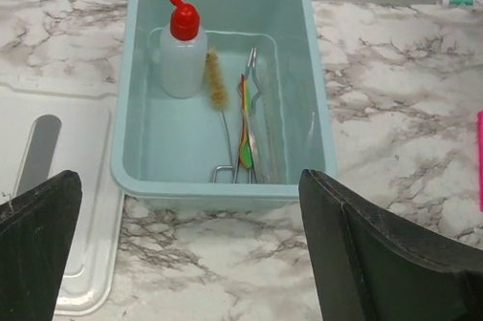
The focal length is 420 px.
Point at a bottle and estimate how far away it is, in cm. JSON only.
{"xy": [184, 38], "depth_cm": 48.3}
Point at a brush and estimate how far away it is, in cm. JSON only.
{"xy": [218, 94], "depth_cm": 57.3}
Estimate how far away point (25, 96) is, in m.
0.547
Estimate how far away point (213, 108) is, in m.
0.574
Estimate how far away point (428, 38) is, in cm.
68.3
